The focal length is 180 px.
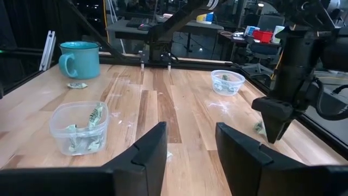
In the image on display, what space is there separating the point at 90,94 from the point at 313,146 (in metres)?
0.538

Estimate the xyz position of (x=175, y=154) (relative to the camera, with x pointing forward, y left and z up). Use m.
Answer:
(0.308, 0.003, -0.097)

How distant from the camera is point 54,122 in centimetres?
27.6

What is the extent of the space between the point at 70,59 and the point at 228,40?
251.2 cm

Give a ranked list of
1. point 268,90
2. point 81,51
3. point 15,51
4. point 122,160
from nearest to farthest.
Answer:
point 122,160 → point 81,51 → point 268,90 → point 15,51

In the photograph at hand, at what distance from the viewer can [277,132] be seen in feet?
1.100

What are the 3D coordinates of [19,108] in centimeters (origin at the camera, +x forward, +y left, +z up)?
(37.9, 34.2, -2.0)

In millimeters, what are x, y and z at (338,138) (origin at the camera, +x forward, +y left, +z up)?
(379, -349, -86)

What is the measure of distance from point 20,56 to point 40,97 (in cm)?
36.1

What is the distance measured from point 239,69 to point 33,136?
74.3cm

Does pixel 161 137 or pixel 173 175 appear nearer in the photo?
pixel 161 137

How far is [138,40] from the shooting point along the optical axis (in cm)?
124.8

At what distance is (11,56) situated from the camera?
25.34 inches

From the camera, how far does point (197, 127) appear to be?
387 millimetres

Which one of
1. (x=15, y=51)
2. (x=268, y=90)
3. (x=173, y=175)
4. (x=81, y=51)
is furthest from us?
(x=15, y=51)

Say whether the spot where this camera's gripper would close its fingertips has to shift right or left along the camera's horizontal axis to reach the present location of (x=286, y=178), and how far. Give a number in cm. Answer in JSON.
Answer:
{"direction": "right", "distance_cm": 2.0}

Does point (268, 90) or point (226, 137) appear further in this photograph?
point (268, 90)

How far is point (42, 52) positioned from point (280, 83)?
0.801 m

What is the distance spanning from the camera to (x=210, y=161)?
0.991 ft

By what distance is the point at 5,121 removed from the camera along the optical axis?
13.19 inches

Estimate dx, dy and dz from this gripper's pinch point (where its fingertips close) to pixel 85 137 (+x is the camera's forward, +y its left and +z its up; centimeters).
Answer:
(16.6, 15.5, -4.1)

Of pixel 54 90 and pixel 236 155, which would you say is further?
pixel 54 90

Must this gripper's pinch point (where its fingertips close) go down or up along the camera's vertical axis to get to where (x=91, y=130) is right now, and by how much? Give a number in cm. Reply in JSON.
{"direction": "down", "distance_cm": 2.9}

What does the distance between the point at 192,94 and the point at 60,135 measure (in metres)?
0.361

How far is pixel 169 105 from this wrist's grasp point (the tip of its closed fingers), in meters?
0.356

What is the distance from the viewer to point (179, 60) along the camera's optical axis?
0.781 meters

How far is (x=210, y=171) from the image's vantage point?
28.3cm
